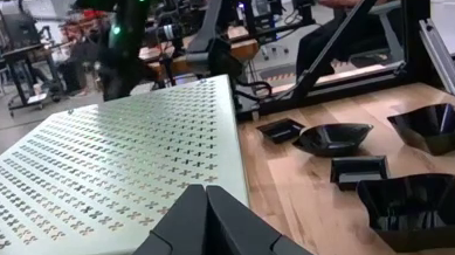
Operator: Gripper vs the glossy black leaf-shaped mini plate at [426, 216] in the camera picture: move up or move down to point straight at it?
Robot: For the fingers to point right at the glossy black leaf-shaped mini plate at [426, 216], the wrist-cam view says move down.
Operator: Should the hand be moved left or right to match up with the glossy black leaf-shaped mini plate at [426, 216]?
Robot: Compared with the jaws, the glossy black leaf-shaped mini plate at [426, 216] is off to the right.
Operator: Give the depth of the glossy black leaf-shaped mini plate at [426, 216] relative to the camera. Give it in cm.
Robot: The glossy black leaf-shaped mini plate at [426, 216] has a depth from the camera of 43.6 centimetres.
